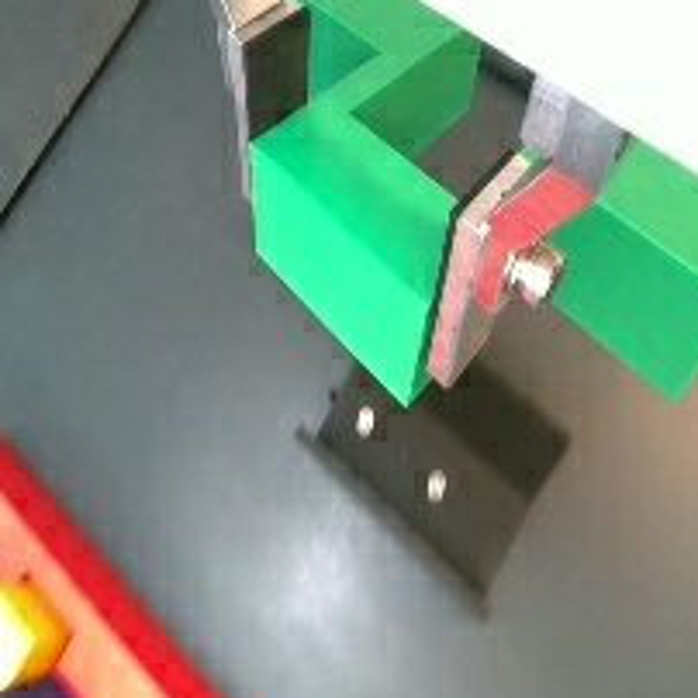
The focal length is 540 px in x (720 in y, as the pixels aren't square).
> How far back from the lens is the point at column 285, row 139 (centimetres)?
15.8 centimetres
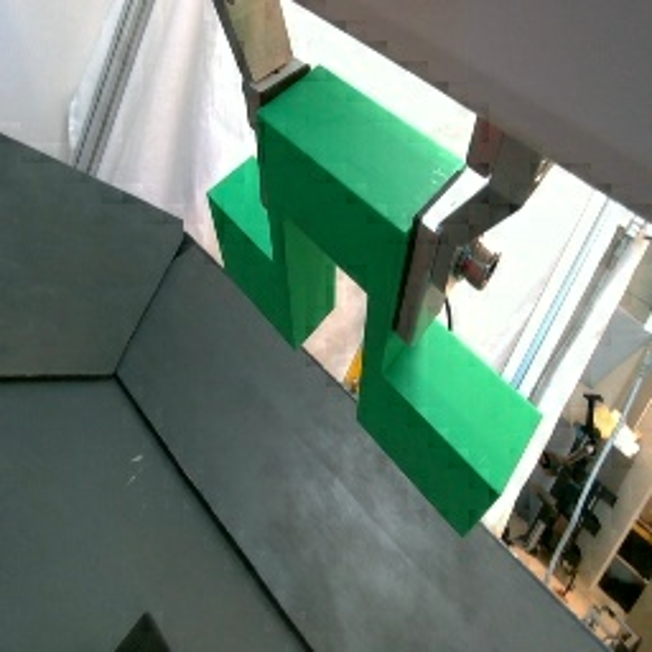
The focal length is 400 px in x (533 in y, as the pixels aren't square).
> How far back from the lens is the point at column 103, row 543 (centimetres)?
34.9 centimetres
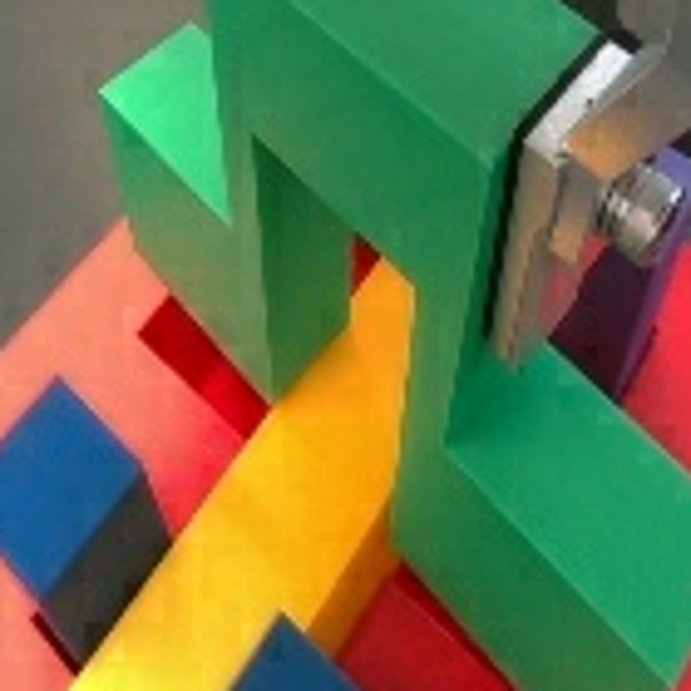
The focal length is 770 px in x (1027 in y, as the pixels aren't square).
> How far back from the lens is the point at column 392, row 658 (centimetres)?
20.1 centimetres
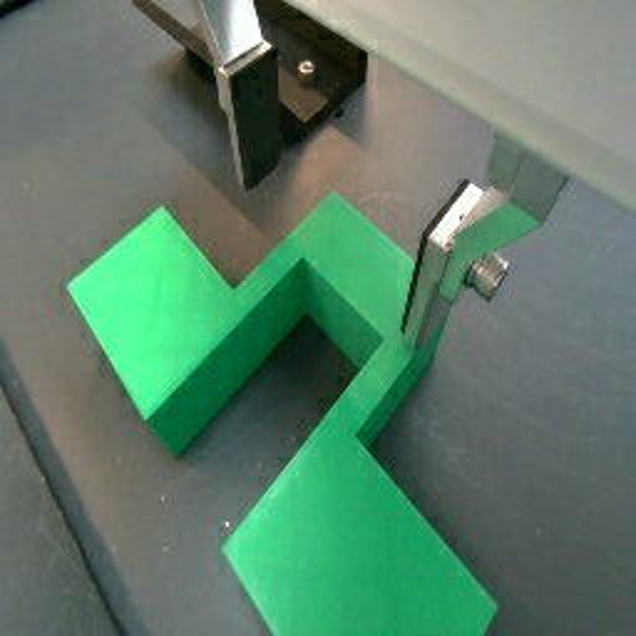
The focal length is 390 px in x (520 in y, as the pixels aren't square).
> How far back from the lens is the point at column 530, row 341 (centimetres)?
16.4 centimetres
